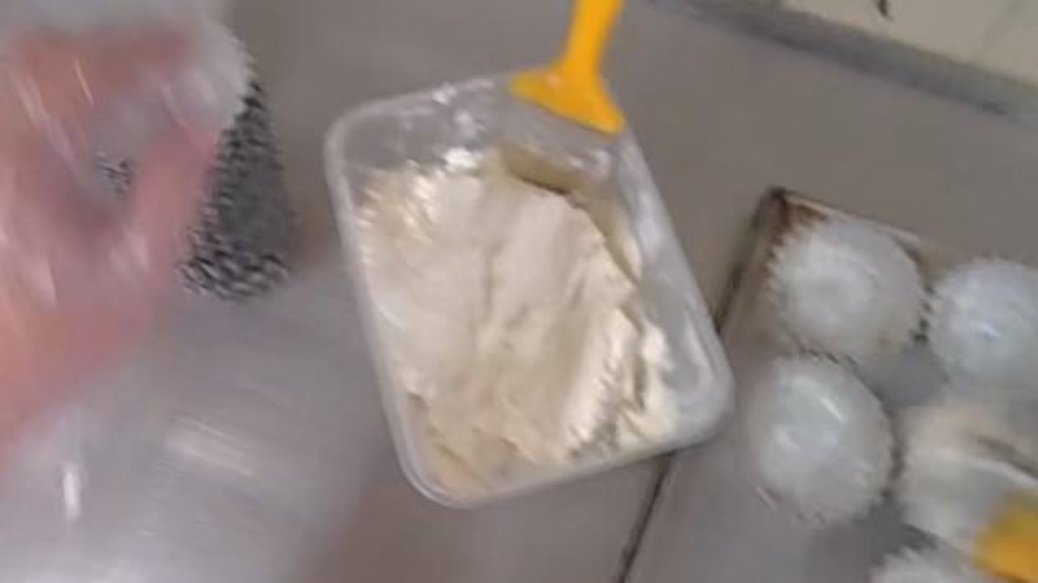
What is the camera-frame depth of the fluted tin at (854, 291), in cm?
61.0
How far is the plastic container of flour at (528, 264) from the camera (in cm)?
57.4
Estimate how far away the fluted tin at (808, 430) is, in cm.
56.0
